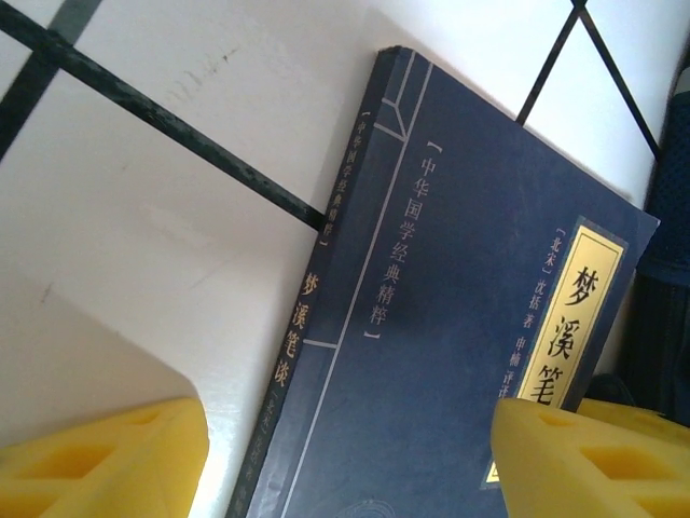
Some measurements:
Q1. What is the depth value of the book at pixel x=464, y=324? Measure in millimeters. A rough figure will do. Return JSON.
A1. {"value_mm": 118}

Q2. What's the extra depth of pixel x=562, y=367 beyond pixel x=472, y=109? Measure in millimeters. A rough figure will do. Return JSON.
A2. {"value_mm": 48}

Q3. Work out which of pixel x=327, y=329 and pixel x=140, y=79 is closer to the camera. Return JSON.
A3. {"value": "pixel x=140, y=79"}

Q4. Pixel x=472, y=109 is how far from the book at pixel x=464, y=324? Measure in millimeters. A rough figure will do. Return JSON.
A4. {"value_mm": 56}

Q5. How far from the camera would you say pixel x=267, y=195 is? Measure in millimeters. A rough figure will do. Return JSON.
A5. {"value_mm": 90}

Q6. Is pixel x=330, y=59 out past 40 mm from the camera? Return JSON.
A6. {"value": true}

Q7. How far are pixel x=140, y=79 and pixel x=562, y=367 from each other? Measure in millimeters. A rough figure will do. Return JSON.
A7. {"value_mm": 154}

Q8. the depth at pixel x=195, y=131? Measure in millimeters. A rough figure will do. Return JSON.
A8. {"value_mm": 80}

